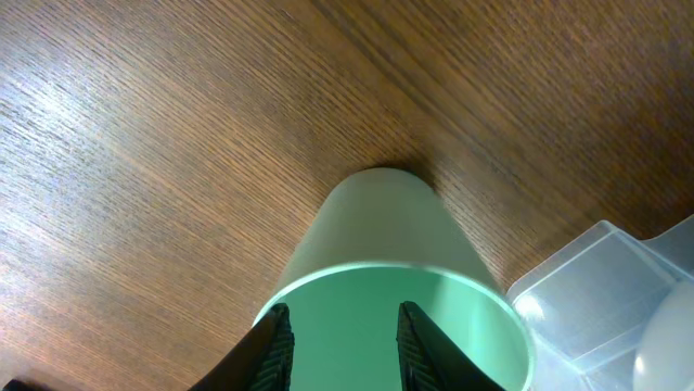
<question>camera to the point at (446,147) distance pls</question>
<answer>Approx. 155 millimetres.</answer>
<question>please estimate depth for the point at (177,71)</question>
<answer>Approx. 147 millimetres.</answer>
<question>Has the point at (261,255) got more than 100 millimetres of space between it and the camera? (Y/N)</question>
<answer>Y.</answer>
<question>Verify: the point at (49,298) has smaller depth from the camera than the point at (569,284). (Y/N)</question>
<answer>N.</answer>
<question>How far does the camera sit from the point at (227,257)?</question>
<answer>Approx. 190 millimetres.</answer>
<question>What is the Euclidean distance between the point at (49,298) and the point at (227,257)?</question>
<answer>Approx. 123 millimetres.</answer>
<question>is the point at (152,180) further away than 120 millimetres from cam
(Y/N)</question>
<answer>Y.</answer>
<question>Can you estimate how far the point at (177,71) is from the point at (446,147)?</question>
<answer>Approx. 119 millimetres.</answer>
